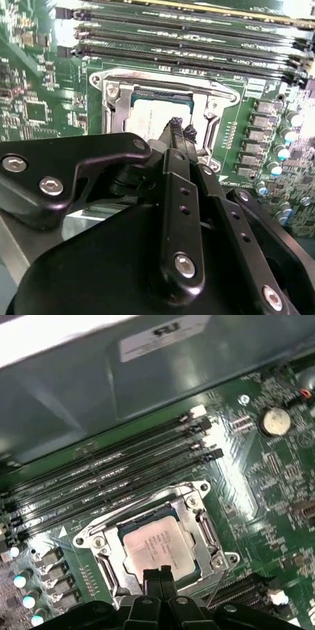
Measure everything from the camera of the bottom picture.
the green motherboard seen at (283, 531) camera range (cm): 20.8
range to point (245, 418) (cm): 20.5
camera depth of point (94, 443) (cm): 19.0
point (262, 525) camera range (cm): 20.5
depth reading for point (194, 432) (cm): 19.1
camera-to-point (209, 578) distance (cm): 19.7
